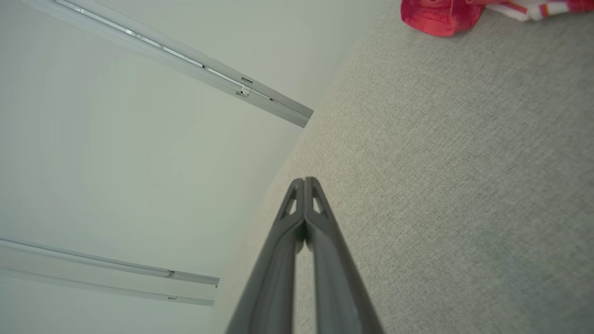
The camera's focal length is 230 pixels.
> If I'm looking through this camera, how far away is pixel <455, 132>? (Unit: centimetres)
16.4 centimetres
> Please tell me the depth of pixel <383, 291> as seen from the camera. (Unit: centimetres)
17.4 centimetres
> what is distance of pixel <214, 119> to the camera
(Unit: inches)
29.2 inches
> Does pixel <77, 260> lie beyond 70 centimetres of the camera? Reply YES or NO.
YES
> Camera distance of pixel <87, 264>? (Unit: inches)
38.5 inches
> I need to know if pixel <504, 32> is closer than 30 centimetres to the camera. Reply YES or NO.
YES
